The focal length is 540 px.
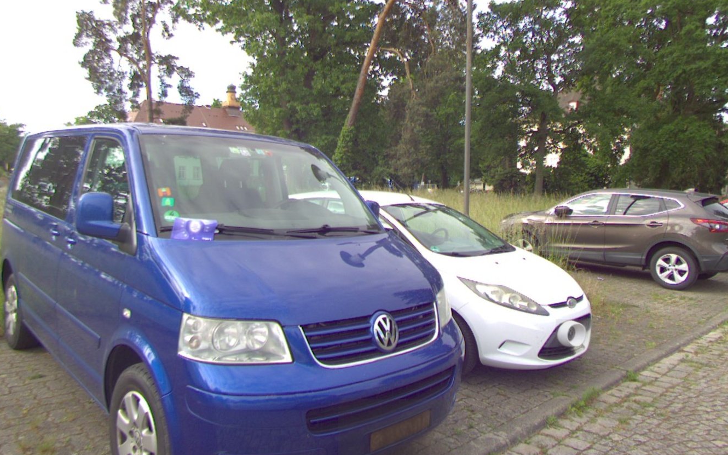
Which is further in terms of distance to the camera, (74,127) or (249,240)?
(74,127)

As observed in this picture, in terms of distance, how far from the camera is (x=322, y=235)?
10.1 ft

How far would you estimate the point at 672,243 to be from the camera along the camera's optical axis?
943 centimetres

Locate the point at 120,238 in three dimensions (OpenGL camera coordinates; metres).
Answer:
(-1.27, -0.05, -2.77)

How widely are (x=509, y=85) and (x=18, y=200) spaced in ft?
123

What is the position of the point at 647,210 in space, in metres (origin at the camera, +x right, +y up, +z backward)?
(4.80, 0.30, -9.50)

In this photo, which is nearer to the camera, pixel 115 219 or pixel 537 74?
pixel 115 219

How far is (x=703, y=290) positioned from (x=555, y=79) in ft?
127

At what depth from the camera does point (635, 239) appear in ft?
31.5

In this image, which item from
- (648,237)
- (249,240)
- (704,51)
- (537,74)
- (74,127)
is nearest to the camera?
(249,240)

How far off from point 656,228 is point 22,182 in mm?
9182

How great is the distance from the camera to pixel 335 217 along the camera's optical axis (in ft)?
11.7

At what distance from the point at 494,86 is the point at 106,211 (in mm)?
38843

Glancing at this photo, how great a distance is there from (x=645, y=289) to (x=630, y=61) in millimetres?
45364

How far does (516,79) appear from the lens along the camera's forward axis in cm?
3679

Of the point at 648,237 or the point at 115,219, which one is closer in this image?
the point at 115,219

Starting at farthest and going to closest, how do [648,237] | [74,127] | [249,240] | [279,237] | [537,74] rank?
[537,74], [648,237], [74,127], [279,237], [249,240]

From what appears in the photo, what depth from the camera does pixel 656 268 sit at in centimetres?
935

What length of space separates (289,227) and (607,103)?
41.4 m

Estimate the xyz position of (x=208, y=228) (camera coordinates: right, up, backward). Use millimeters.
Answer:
(-812, -5, -2791)

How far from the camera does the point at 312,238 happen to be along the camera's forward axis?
293 cm

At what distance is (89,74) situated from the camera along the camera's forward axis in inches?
1692

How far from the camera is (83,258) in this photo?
3.25m
